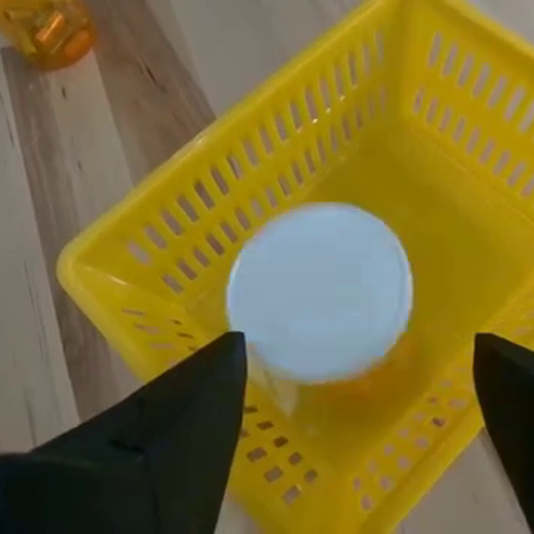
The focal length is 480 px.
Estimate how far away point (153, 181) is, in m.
0.141
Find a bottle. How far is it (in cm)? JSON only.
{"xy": [48, 27], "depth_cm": 21.4}
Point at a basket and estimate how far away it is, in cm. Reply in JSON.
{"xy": [423, 123], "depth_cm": 20.0}
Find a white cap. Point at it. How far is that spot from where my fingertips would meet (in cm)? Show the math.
Where the fingertips would meet: at (368, 351), depth ≈ 10.9 cm
White cap: at (321, 273), depth ≈ 11.7 cm
Forward = object depth - fingertip depth = 11.7 - 10.9 = 0.8 cm
Right of the fingertips ≈ -1.1 cm
Down from the fingertips ≈ -1.7 cm
Total distance = sqrt(forward^2 + right^2 + down^2) = sqrt(0.8^2 + (-1.1)^2 + (-1.7)^2) = 2.2 cm
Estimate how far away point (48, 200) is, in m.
0.208
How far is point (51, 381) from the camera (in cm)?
18.2
